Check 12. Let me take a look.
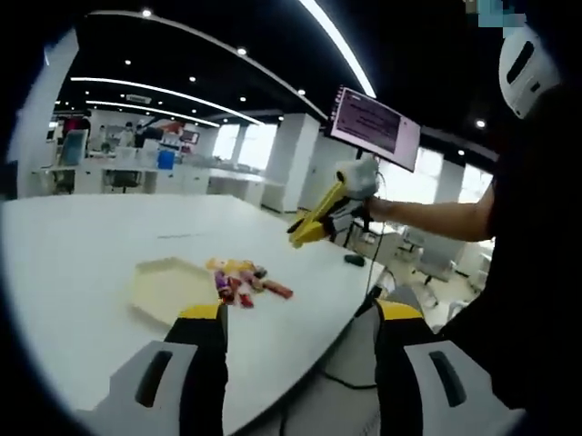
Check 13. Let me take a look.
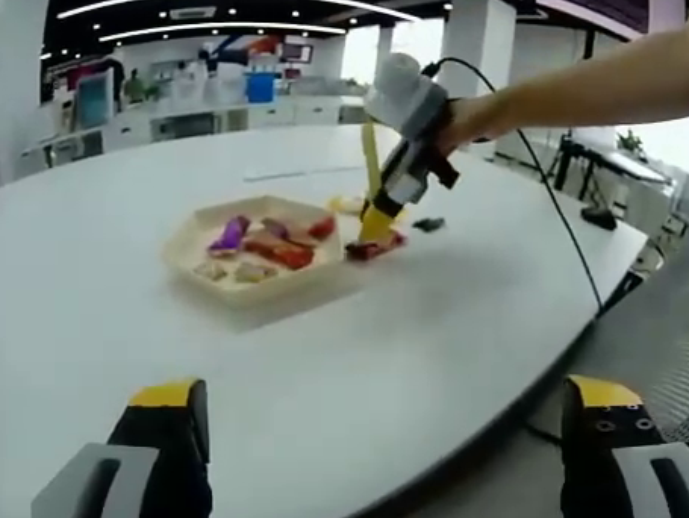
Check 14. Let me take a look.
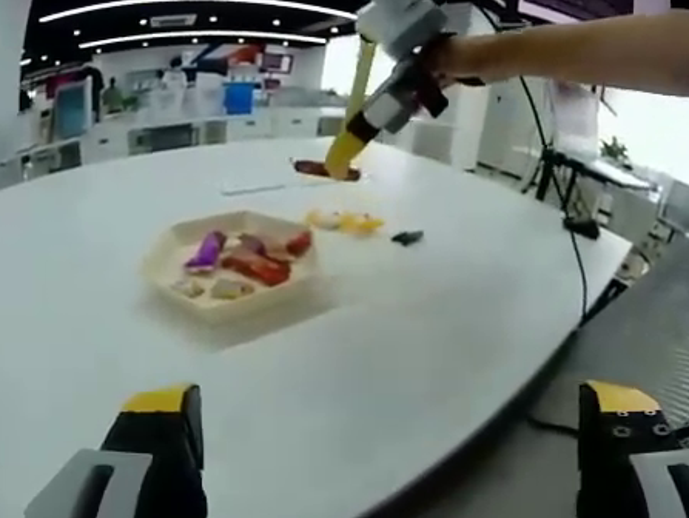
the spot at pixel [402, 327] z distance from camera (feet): 1
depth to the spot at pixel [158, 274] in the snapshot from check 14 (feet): 1
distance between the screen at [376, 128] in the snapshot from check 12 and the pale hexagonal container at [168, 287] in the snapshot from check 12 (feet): 4
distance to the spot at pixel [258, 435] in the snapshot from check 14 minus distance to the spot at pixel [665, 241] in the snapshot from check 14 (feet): -6
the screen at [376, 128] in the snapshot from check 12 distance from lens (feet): 3
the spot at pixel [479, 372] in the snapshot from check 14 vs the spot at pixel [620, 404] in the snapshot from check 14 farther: spot at pixel [479, 372] in the snapshot from check 14
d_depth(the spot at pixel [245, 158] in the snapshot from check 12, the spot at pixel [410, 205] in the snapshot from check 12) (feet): 16
